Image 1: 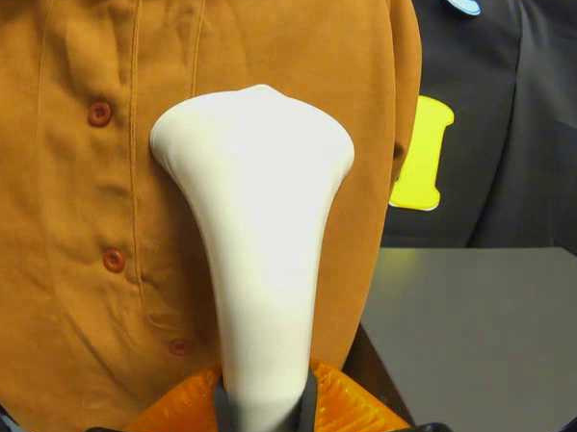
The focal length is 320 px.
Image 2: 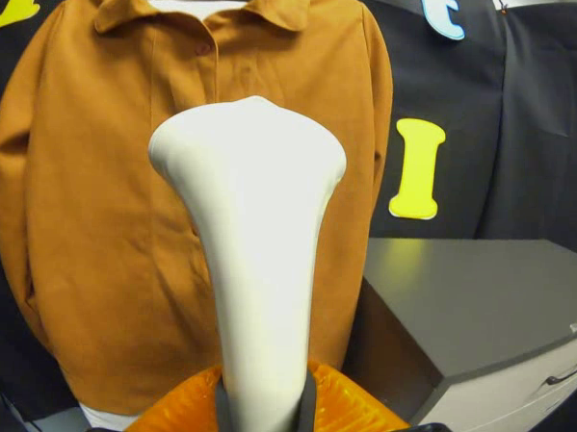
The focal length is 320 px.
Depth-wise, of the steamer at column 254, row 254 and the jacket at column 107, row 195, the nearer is the steamer.
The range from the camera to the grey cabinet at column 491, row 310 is 24 centimetres.
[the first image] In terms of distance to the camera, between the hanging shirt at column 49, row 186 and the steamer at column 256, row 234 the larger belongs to the hanging shirt.
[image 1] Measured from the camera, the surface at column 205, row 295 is 19 centimetres away.
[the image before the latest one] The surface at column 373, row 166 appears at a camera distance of 19 centimetres.
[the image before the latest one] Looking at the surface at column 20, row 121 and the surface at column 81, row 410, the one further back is the surface at column 81, row 410.
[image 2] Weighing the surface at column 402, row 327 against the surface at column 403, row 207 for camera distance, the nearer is the surface at column 402, row 327.
